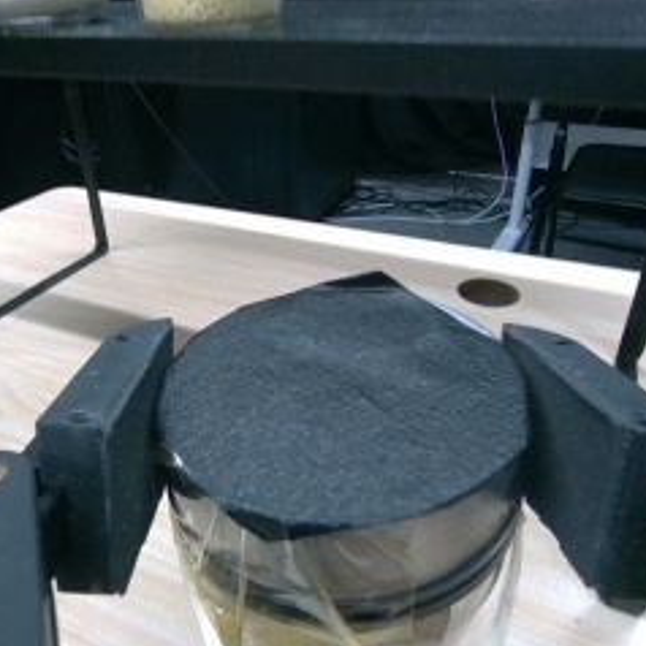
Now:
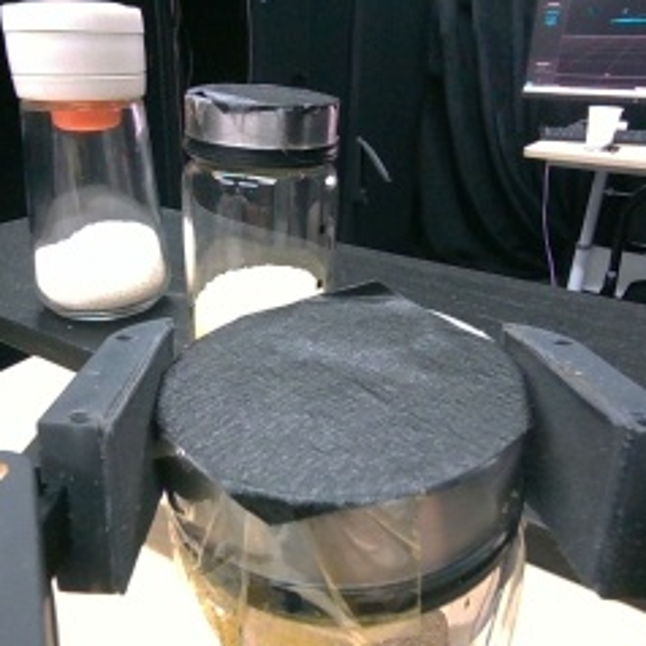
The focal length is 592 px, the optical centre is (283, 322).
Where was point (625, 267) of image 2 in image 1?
[571, 138]
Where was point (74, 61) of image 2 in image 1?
out of view
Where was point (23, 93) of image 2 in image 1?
out of view
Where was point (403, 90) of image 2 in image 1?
out of view
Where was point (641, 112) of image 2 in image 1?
out of view
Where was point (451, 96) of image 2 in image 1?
out of view
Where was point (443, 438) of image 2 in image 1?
on the gripper
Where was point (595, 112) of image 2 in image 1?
out of view
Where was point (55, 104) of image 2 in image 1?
out of view
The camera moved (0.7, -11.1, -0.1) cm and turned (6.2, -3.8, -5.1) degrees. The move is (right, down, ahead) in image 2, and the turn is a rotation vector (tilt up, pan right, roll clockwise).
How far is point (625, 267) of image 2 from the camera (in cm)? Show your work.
In image 1: (571, 138)
Lens distortion: small
Without the rotation = (571, 138) rotated by (-6.2, 3.8, 5.1) degrees = (626, 229)
Shift in y = 229 − 267 = -38 px
Pixels from centre = 229 − 322 = -93 px
Depth = (focal length × move down − pixels from centre × move ahead) / shift = (592 × (-11.1) − (-93) × (-0.1)) / (-38) = (-6571.2 − 9.3) / (-38) = -6580.5 / (-38) = 173.2 cm
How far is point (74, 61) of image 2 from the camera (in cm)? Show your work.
In image 1: out of view, so can't triangulate
Estimated depth ≈ 23.2 cm
